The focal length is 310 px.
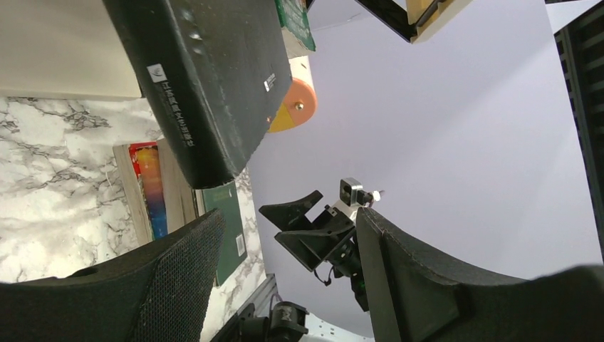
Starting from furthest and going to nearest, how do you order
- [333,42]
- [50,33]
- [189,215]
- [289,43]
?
1. [333,42]
2. [189,215]
3. [50,33]
4. [289,43]

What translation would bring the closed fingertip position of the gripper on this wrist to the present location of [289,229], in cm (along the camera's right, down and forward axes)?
(-2.1, 7.8, 40.3)

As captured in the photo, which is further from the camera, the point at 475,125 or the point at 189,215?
the point at 475,125

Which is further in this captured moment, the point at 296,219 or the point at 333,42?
the point at 333,42

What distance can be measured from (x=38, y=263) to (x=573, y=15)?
1.480 meters

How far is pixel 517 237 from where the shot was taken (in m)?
0.870

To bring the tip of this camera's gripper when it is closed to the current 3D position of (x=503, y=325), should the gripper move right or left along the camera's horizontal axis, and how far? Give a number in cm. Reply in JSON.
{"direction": "right", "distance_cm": 3.8}

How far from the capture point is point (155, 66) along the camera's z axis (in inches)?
3.08

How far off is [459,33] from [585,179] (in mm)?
536

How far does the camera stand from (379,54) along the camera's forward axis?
3.134 ft

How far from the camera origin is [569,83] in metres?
2.302

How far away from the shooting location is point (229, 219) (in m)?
0.491

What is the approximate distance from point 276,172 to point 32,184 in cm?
71.3

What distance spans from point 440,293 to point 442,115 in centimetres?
95.1

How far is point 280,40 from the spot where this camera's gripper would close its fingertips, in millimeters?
117

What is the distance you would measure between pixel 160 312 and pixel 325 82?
96.9cm

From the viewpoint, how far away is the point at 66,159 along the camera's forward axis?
342 mm

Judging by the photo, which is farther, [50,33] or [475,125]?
[475,125]

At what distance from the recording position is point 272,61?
166 millimetres

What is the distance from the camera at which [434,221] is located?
91.5 cm

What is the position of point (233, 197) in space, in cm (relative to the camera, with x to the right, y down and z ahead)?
(-12.2, 3.8, 53.0)

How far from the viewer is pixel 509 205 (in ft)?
2.860

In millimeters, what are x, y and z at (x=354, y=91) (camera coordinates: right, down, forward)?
(154, -261, 968)

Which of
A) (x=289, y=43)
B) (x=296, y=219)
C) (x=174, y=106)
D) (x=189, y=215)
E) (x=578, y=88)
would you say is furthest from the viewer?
(x=578, y=88)

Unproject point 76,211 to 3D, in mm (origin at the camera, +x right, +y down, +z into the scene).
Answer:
(-258, 41, 345)

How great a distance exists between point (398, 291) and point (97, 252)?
391 mm

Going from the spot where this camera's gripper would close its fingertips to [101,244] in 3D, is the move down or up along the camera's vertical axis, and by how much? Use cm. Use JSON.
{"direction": "down", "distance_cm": 6.5}
